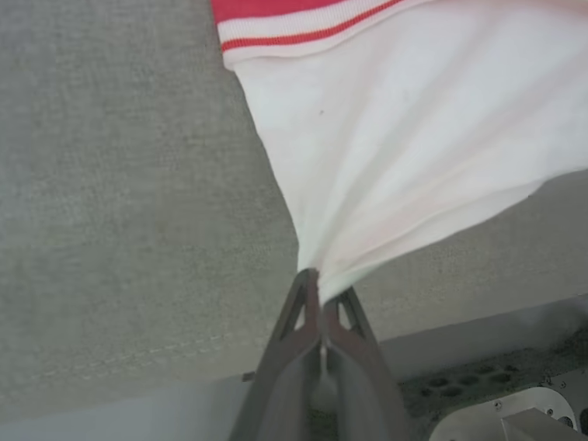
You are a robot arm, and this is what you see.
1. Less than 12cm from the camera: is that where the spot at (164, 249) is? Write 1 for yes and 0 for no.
0
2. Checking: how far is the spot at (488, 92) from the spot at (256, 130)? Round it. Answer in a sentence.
The distance separating the spot at (488, 92) and the spot at (256, 130) is roughly 11cm.
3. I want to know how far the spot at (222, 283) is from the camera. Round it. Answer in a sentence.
Relative to the camera, the spot at (222, 283) sits at a depth of 18cm.
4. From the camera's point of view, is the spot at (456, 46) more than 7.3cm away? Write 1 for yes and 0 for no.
1
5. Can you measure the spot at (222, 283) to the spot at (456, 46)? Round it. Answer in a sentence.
Going straight from the spot at (222, 283) to the spot at (456, 46) covers 15cm.
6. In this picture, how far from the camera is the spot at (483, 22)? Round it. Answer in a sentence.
The spot at (483, 22) lies at roughly 16cm from the camera.
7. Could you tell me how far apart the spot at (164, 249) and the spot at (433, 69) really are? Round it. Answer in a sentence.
The straight-line distance between the spot at (164, 249) and the spot at (433, 69) is 14cm.
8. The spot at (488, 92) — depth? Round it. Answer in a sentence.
From the lens, the spot at (488, 92) is about 17cm away.
